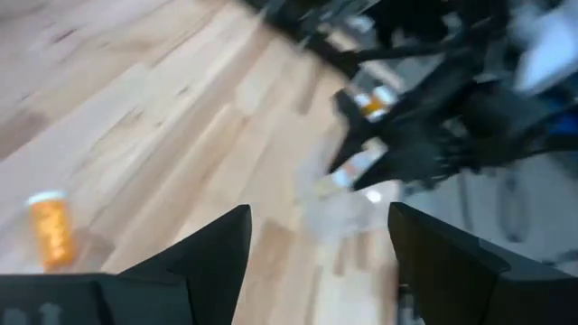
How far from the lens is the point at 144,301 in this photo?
0.146ft

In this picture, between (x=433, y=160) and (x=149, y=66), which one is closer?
(x=433, y=160)

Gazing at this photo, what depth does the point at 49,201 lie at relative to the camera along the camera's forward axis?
0.27 meters

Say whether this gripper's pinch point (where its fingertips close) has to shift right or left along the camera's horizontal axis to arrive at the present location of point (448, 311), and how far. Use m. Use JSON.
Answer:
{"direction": "right", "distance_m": 0.029}

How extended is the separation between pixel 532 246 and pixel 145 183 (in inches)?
132.17

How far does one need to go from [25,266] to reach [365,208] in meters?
0.44

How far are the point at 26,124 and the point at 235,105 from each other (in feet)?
0.85

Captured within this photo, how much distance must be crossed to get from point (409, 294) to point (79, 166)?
0.46 metres

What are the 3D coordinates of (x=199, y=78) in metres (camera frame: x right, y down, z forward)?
(-0.147, -0.137, 0.463)

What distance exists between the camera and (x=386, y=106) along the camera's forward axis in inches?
23.55

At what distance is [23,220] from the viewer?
26.3cm

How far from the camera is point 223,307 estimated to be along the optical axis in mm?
78

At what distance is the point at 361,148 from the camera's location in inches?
14.44

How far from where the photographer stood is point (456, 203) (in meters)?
2.35

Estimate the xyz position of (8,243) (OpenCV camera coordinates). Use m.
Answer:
(-0.245, 0.067, 0.251)

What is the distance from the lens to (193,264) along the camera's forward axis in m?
0.06

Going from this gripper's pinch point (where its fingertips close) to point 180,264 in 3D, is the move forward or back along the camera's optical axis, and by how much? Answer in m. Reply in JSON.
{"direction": "back", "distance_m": 0.047}

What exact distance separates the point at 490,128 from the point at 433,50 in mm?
408

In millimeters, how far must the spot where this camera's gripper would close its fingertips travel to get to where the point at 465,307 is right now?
54

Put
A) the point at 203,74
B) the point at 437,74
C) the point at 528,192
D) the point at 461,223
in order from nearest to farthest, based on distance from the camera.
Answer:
the point at 437,74, the point at 203,74, the point at 461,223, the point at 528,192

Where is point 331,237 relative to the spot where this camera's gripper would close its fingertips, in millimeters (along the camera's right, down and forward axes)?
(50, 89, 328)

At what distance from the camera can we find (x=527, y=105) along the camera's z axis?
0.908 feet

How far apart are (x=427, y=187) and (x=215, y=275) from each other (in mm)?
378

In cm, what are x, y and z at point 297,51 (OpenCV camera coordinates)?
(1.3, -25.6, 65.7)

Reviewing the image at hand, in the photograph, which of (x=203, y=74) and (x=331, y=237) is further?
(x=203, y=74)

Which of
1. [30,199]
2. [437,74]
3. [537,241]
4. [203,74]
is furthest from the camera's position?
[537,241]

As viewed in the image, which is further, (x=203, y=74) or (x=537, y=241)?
(x=537, y=241)
